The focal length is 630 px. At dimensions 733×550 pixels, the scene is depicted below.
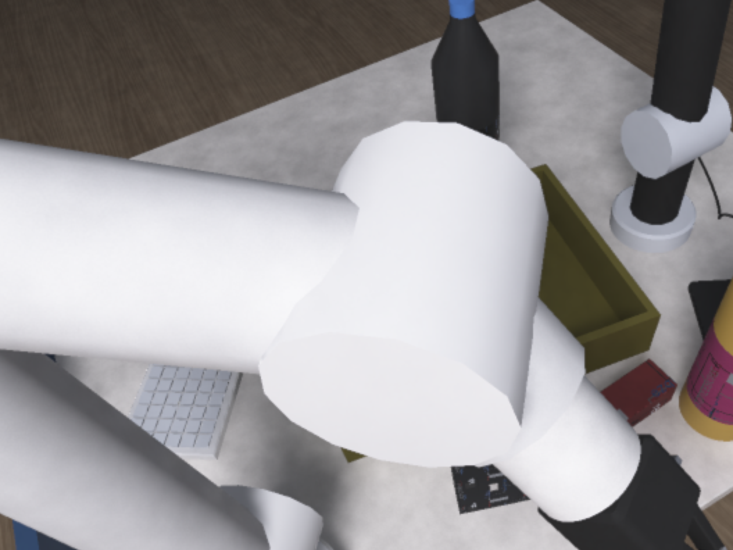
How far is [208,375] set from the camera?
83.0 centimetres

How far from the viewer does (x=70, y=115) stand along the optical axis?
8.223ft

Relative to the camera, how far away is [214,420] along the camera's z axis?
0.787 meters

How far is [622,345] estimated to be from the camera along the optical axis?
0.724 metres

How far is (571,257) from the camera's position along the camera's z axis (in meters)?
0.871

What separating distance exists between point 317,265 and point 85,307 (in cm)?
8.2

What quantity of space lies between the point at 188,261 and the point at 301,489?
1.811ft

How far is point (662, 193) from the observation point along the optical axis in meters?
0.800

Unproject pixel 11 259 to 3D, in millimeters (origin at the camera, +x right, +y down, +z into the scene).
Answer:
(-118, -5, 225)

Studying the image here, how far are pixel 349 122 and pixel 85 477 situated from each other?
2.964 feet

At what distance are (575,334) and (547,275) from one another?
10.4cm

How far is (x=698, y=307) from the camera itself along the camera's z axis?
2.536 feet

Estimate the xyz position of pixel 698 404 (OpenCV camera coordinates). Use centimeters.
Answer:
(36.6, 14.2, 64.7)

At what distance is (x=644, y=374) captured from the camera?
0.694m

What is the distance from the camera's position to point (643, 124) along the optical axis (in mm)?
743

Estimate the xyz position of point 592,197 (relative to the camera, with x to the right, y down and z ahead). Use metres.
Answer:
(0.348, -0.118, 0.944)
